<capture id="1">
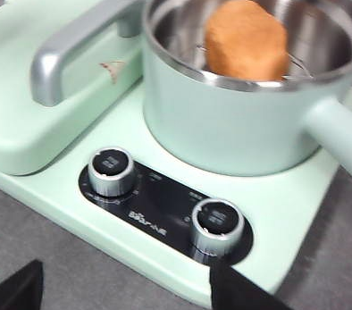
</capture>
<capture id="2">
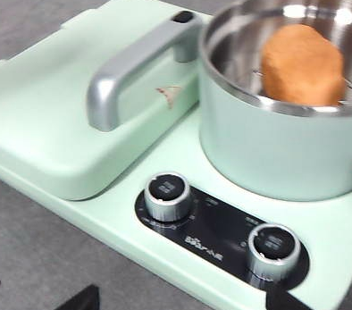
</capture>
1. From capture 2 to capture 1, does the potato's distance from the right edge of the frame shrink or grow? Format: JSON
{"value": "grow"}
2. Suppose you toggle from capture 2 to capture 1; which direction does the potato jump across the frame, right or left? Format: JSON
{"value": "left"}
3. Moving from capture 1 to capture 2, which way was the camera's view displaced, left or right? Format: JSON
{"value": "left"}
